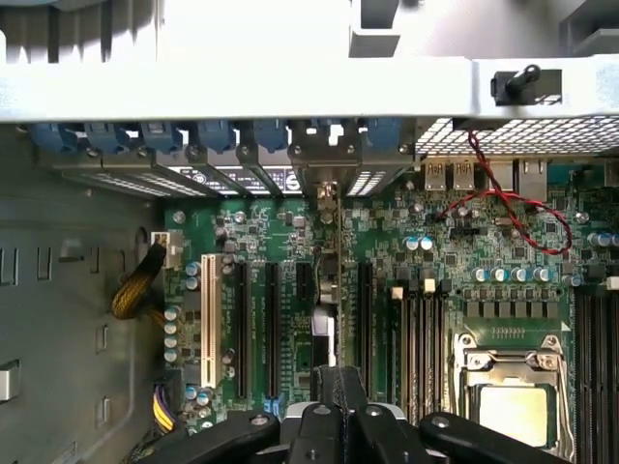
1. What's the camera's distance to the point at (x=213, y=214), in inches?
10.2 in
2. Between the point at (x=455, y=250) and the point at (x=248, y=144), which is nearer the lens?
The point at (x=248, y=144)
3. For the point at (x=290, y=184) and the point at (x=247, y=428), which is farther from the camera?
The point at (x=290, y=184)
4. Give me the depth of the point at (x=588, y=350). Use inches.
9.7 in
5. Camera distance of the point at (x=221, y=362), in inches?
10.0 in
